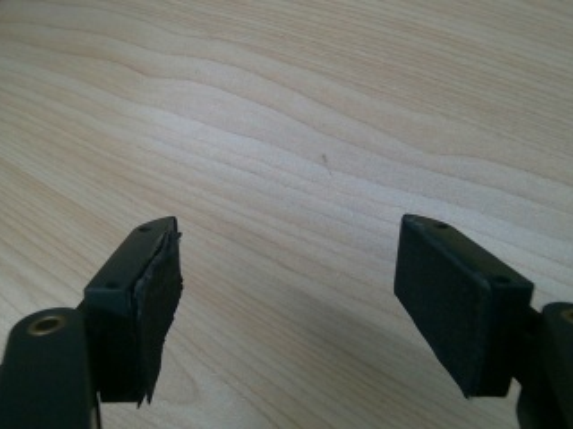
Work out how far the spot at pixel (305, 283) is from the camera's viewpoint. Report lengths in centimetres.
14.4 cm or so.

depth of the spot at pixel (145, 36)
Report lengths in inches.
Depth: 7.5 in.

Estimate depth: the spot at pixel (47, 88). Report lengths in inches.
About 7.2 in.

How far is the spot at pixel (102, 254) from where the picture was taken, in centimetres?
15.3 cm or so.

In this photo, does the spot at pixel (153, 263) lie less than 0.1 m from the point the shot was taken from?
Yes.

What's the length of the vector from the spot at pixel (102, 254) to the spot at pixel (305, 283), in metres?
Close to 0.082 m.

